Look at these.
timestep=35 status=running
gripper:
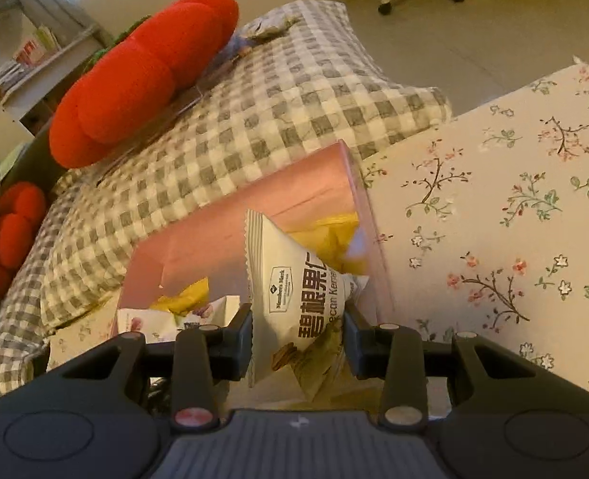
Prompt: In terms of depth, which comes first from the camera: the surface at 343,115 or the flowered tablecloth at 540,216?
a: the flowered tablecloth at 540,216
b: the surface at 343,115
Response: a

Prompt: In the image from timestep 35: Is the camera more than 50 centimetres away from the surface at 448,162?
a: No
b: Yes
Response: a

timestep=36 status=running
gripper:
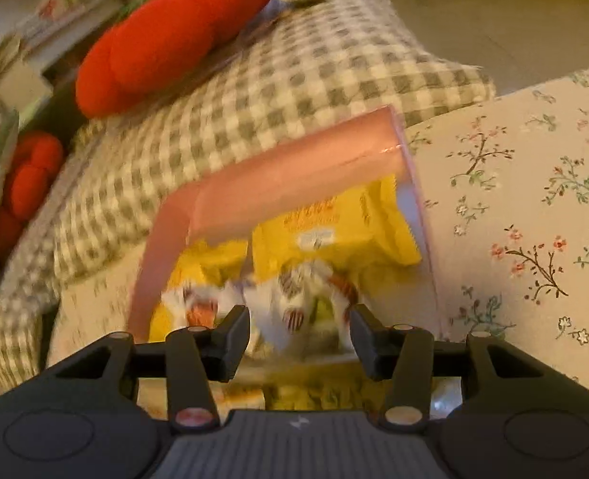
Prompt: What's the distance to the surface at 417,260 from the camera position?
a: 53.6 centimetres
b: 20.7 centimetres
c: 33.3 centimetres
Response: b

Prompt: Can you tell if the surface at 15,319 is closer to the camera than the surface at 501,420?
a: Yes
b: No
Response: b

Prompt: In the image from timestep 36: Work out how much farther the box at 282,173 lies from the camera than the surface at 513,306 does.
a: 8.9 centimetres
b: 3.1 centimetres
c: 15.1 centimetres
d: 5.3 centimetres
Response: c

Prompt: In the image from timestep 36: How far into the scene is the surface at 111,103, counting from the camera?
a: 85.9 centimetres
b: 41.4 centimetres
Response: b

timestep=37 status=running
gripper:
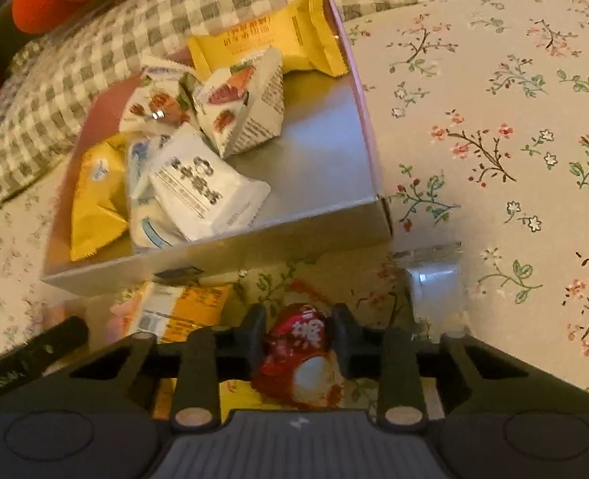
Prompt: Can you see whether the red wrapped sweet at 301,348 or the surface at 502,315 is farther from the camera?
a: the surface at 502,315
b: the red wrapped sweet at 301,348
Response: a

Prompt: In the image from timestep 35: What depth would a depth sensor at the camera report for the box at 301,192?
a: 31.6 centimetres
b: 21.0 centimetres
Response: a

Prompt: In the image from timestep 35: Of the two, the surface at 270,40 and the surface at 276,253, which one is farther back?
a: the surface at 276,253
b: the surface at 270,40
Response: b

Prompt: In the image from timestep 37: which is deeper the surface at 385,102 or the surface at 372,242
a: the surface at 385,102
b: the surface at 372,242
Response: a

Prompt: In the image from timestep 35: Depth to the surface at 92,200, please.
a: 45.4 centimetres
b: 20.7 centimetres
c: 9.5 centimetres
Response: a

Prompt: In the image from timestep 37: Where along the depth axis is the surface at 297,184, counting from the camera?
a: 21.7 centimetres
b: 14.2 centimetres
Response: a

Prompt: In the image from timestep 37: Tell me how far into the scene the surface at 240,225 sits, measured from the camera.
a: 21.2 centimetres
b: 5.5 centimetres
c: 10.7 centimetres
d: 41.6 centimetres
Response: a

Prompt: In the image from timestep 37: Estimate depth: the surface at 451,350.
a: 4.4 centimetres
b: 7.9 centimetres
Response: b

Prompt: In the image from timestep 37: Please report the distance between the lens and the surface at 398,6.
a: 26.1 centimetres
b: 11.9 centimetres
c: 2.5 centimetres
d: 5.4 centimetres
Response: a

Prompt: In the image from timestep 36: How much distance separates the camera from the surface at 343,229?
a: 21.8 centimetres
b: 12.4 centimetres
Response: a

